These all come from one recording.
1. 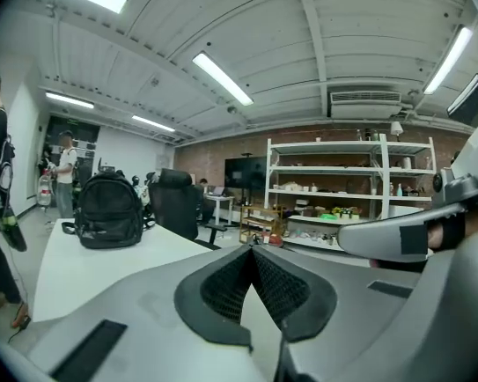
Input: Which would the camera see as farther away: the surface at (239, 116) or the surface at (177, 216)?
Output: Farther: the surface at (239, 116)
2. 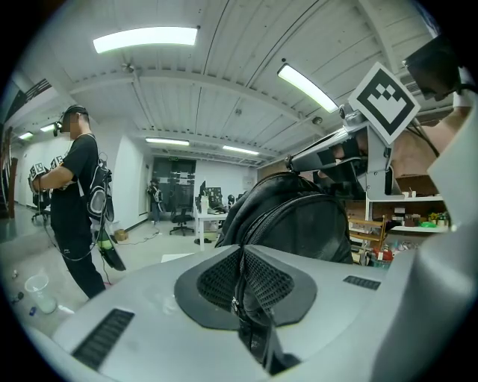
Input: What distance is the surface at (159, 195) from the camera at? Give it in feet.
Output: Looks like 12.0 feet.
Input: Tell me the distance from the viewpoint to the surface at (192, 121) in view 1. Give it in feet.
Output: It's 11.8 feet away.
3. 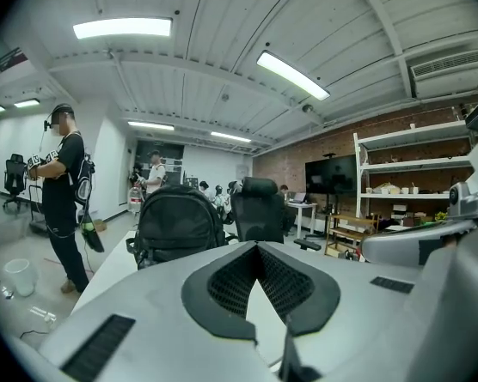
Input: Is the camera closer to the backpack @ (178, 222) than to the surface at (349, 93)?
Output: yep
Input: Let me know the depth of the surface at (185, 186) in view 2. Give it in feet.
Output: Its depth is about 13.7 feet.
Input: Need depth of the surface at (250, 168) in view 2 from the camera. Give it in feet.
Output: Depth: 16.5 feet.
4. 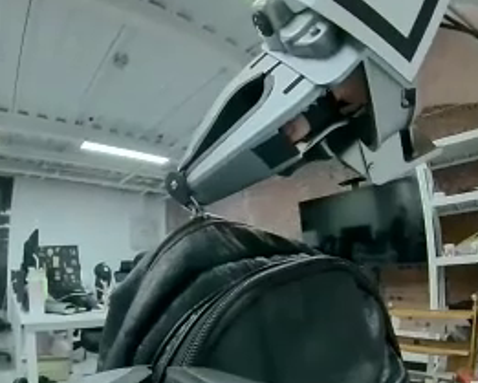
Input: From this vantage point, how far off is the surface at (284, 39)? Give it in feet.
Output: Approximately 0.5 feet.
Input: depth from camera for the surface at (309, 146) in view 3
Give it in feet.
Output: It's about 9.9 feet away.
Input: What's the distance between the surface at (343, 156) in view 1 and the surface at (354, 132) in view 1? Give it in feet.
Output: The distance is about 2.0 feet.
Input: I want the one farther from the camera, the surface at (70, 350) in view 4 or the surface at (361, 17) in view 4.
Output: the surface at (70, 350) in view 4
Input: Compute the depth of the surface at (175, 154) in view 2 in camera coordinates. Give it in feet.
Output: I'd say 12.5 feet.
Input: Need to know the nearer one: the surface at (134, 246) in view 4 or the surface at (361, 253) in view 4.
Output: The surface at (361, 253) in view 4 is closer to the camera.
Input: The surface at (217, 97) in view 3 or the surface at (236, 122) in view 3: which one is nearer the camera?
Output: The surface at (217, 97) in view 3, it seems.
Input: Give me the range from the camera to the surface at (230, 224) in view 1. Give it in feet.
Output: Its depth is about 11.2 feet.
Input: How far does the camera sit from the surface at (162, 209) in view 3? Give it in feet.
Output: It's roughly 1.2 feet from the lens.
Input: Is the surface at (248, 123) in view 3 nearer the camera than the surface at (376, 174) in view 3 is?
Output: nope
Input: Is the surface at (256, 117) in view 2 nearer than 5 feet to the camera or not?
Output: nope
